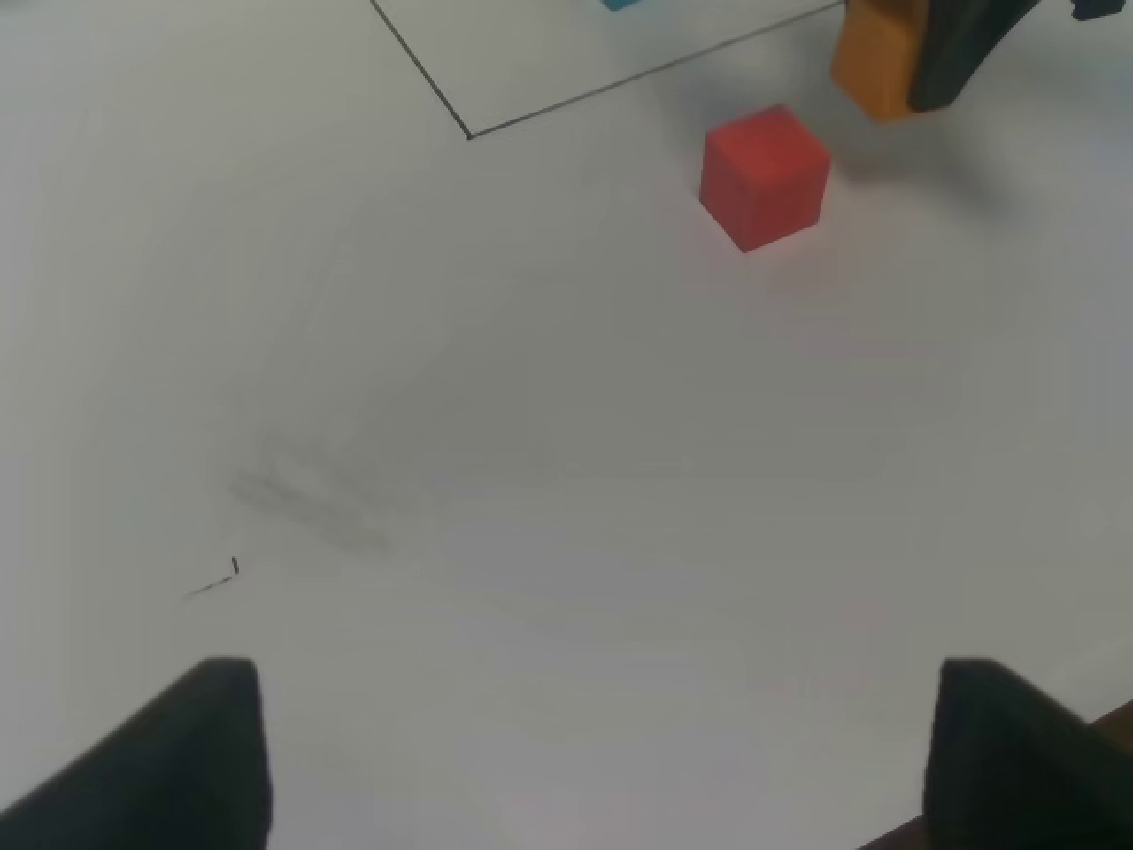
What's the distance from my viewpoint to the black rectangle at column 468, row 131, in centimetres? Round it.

53 centimetres.

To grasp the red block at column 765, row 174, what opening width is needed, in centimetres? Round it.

6 centimetres.

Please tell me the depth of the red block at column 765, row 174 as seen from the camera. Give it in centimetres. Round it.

45 centimetres.

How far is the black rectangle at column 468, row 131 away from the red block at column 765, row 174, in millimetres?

157 millimetres.

